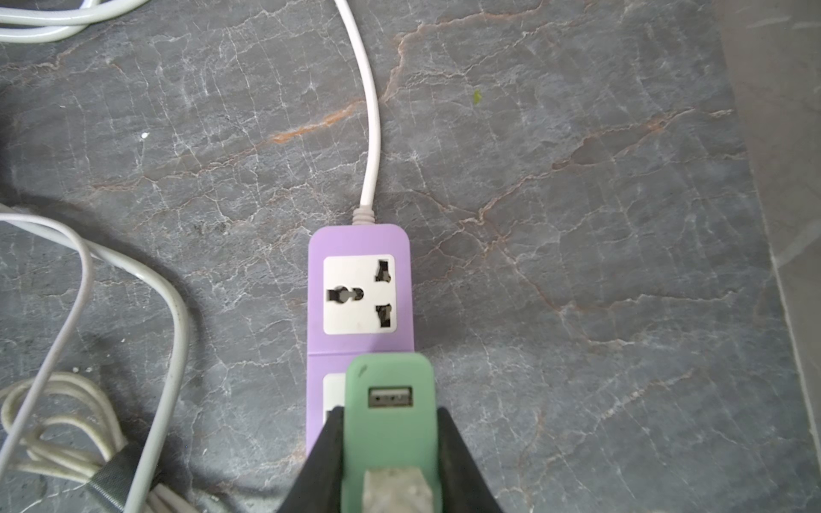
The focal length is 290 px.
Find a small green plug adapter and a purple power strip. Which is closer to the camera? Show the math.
Small green plug adapter: at (391, 430), depth ≈ 7.9 cm
Purple power strip: at (374, 239), depth ≈ 12.8 cm
Comparison: 7.9 < 12.8
Closer to the camera: small green plug adapter
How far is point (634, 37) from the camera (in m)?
0.190
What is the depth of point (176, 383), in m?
0.144
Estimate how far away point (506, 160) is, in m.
0.176
